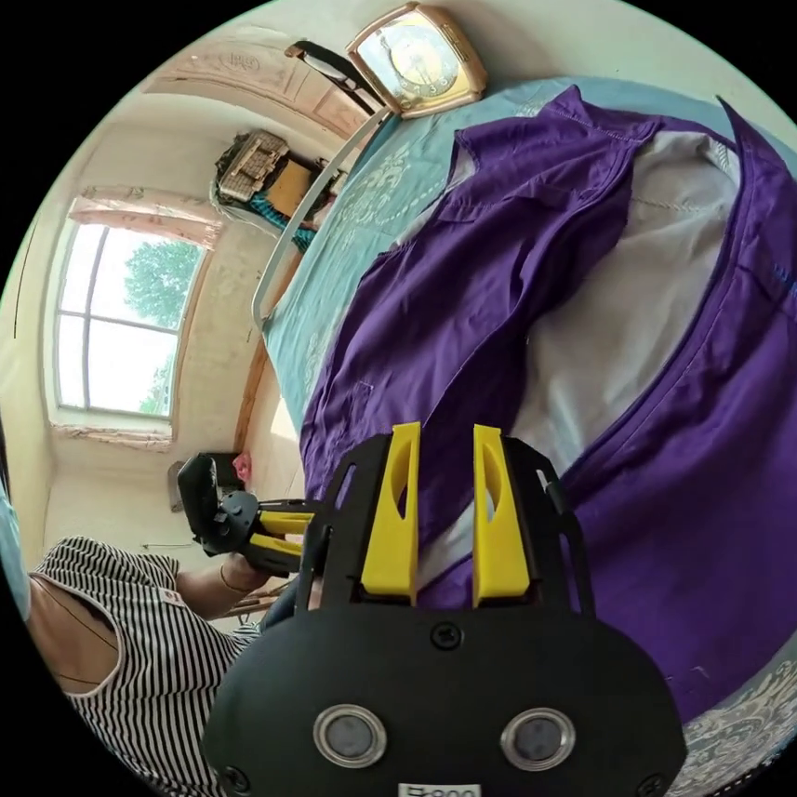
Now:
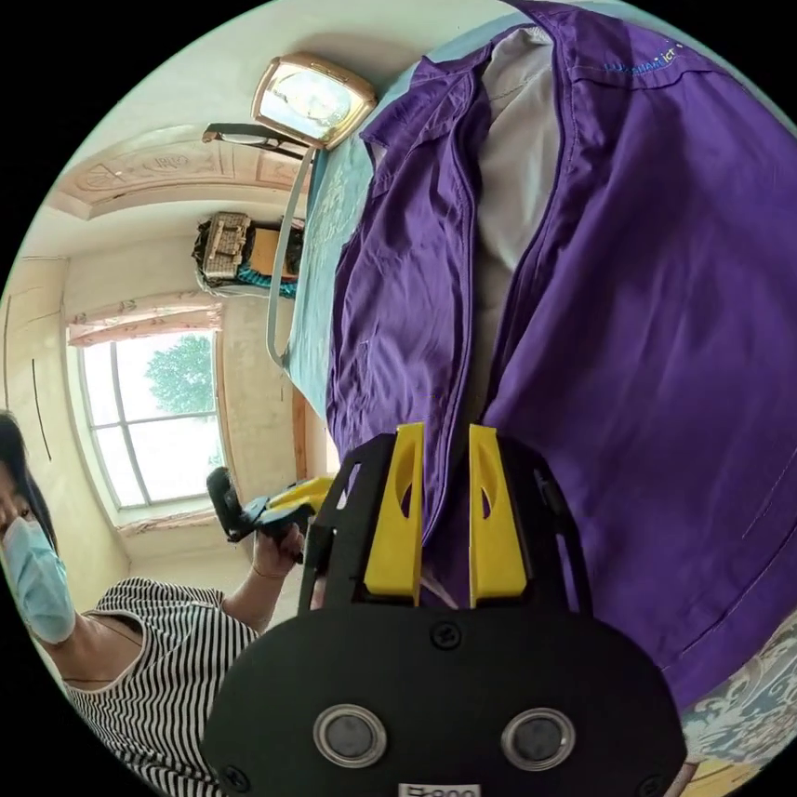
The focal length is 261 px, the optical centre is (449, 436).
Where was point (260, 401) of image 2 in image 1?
[225, 335]
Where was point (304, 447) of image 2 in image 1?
[254, 396]
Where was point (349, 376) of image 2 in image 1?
[339, 409]
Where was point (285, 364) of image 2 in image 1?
[266, 328]
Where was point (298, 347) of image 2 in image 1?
[286, 321]
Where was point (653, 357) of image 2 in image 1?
[627, 576]
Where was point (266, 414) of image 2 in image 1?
[226, 350]
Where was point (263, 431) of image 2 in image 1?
[218, 368]
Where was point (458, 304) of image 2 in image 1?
hidden
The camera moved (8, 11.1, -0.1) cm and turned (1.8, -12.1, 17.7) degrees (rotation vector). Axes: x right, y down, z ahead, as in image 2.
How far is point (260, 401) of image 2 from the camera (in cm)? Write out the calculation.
Match in image 1: (225, 335)
Lens distortion: too large to triangulate
Estimated depth: about 259.6 cm
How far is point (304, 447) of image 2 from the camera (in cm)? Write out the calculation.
Match in image 1: (254, 396)
Lens distortion: too large to triangulate
Estimated depth: about 318.2 cm
